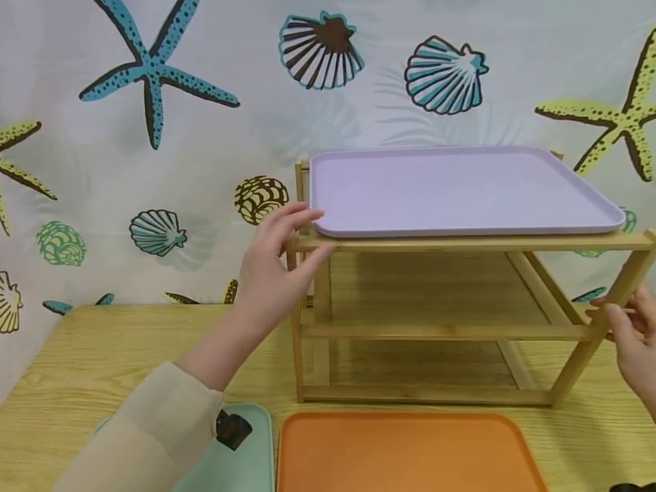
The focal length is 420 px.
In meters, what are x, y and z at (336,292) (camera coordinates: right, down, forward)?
(0.011, 0.069, 0.568)

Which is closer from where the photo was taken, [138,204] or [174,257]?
[138,204]

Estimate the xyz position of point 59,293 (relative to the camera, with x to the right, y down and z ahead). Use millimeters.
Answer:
(-479, 94, 707)

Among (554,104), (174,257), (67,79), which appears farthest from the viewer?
(174,257)

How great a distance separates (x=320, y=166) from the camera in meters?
0.540

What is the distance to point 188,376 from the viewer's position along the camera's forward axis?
32.7 centimetres

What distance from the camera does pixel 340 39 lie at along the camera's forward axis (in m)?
0.495

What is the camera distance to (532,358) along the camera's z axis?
2.203 feet

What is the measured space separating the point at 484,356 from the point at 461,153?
1.086ft

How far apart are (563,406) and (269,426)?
39.0 centimetres

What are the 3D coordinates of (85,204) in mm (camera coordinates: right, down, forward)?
(-372, -71, 618)

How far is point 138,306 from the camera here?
2.473 ft

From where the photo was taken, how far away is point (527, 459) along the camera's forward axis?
52.5 cm

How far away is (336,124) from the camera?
0.562 metres

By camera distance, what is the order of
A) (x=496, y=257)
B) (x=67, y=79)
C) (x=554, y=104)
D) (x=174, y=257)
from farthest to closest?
(x=174, y=257) → (x=496, y=257) → (x=554, y=104) → (x=67, y=79)

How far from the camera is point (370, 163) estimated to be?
54.3cm

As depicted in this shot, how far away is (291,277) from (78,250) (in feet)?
1.644

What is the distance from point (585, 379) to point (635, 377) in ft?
0.719

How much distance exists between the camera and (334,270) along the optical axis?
608 mm

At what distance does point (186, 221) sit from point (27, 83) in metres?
0.279

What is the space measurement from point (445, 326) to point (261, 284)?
0.823 feet

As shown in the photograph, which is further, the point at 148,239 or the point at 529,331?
the point at 148,239

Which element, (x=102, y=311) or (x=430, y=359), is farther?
(x=102, y=311)
